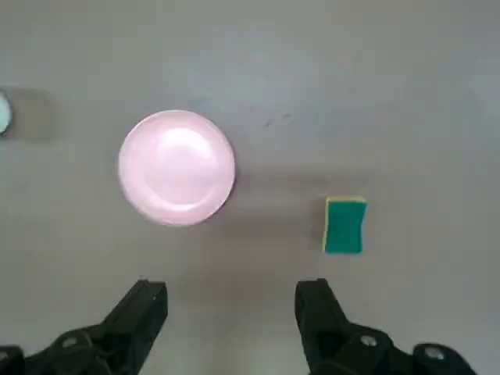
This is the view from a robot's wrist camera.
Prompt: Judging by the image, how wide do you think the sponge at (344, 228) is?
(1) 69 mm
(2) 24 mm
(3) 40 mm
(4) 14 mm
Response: (1)

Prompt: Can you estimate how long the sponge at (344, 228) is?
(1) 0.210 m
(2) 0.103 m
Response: (2)

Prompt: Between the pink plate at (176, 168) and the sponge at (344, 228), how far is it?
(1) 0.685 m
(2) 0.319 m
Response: (2)

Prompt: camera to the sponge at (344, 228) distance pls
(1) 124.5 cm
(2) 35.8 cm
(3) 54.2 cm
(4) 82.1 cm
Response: (3)

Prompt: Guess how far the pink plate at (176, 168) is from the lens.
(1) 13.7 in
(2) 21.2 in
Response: (2)

